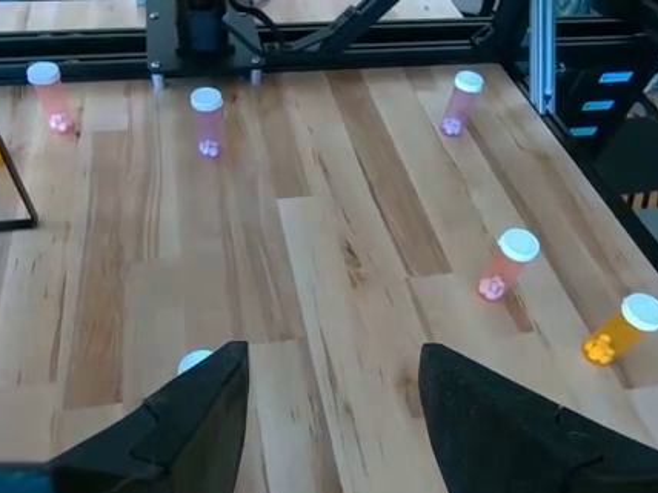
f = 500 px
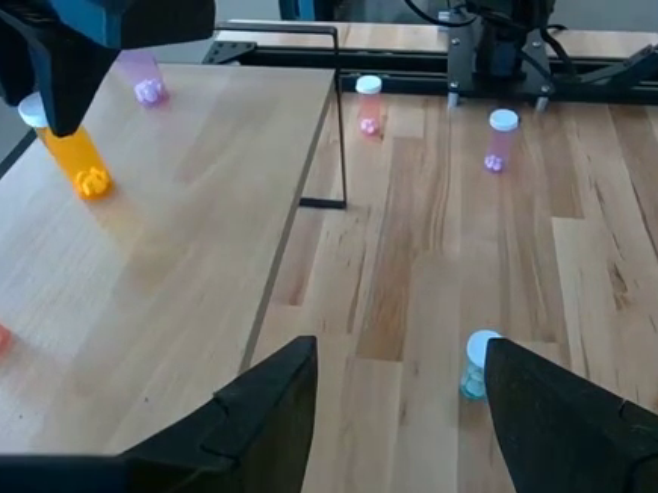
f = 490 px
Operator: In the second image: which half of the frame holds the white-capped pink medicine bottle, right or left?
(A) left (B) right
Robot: B
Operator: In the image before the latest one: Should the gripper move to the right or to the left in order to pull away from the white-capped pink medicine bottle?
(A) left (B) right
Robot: A
